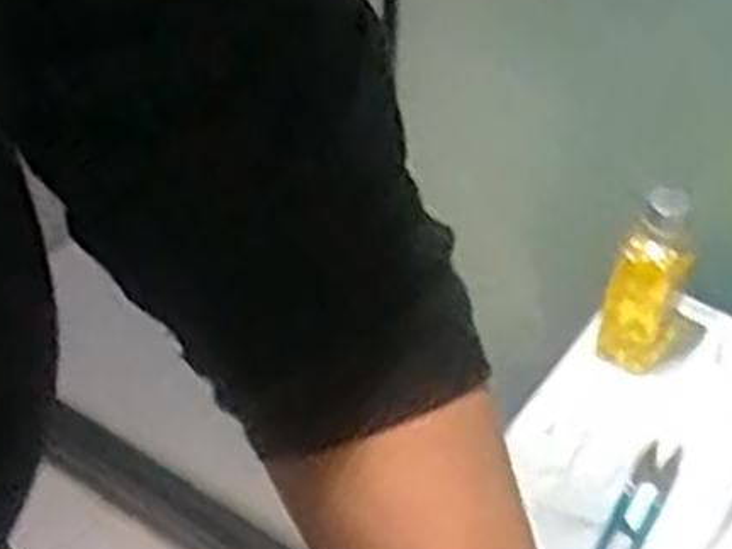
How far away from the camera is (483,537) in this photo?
0.404m

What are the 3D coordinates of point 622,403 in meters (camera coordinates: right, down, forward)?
(0.148, 0.075, 0.739)

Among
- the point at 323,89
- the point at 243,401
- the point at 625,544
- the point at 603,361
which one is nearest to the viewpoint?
the point at 323,89

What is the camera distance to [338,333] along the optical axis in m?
0.394

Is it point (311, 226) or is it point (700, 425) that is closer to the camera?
point (311, 226)

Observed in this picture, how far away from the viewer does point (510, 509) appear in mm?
416

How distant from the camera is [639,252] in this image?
2.393 feet

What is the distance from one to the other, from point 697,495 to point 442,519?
33.3 centimetres

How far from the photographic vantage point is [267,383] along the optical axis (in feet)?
1.329

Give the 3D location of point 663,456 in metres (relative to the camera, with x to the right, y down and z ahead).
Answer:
(0.166, 0.101, 0.712)

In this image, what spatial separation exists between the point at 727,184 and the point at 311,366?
512 mm

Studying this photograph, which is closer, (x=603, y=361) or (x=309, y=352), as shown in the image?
(x=309, y=352)

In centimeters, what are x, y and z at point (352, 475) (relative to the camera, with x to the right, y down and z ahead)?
(-0.4, 6.2, 39.9)

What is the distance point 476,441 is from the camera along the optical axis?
411 millimetres

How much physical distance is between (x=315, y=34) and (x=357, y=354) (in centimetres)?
9.8

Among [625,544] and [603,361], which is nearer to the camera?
[625,544]

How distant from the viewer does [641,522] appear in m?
0.685

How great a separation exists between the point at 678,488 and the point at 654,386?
0.066m

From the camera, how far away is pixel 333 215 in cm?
38.2

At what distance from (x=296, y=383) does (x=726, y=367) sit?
38.2 cm

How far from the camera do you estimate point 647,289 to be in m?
0.743

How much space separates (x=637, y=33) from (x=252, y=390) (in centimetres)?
48.6

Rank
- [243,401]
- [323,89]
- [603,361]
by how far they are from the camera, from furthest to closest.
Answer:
1. [603,361]
2. [243,401]
3. [323,89]
